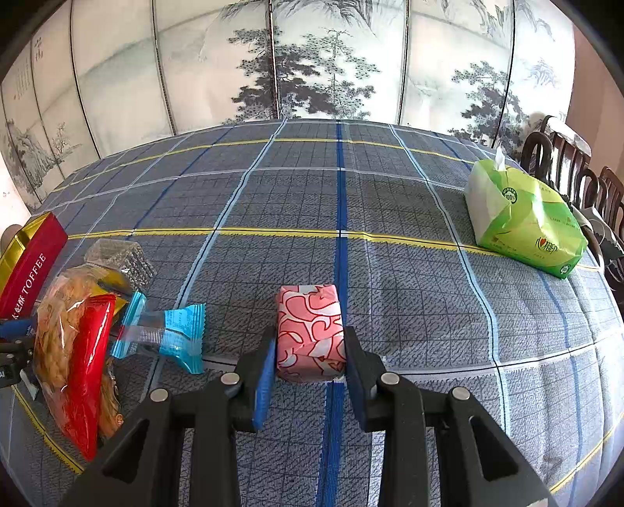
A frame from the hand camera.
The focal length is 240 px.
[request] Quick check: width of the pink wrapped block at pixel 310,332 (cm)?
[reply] Just about 3.0 cm.
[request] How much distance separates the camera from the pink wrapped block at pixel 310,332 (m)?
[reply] 0.107 m.
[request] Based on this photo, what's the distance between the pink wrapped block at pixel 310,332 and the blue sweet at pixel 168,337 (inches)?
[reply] About 2.9 in, straight-line.
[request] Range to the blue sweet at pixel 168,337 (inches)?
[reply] 4.2 in.
